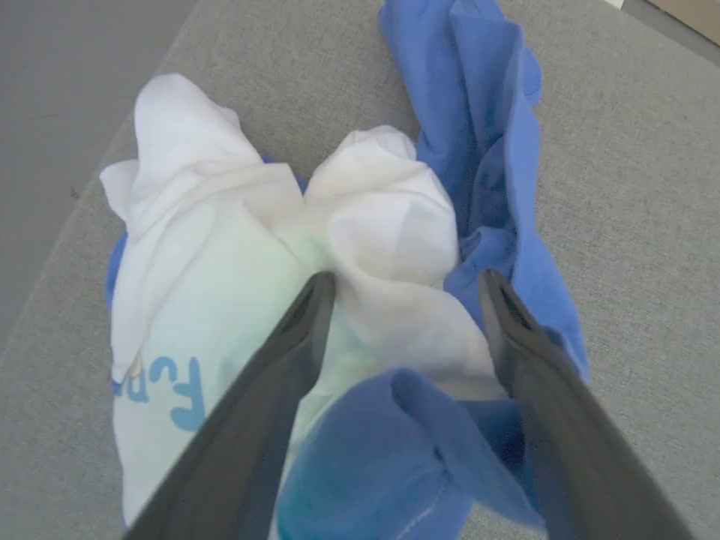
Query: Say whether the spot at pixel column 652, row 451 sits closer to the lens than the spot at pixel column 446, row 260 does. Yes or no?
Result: No
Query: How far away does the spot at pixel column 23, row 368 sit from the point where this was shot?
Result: 207 mm
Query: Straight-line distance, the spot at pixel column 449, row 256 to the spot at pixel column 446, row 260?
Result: 2 mm
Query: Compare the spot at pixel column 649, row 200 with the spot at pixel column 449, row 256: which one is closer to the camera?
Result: The spot at pixel column 449, row 256
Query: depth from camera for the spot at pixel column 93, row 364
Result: 200 mm
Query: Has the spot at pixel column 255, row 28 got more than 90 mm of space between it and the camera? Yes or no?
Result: Yes
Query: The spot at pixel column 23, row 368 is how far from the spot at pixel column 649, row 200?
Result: 351 mm
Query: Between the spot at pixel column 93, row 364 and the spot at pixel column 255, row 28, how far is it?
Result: 206 mm
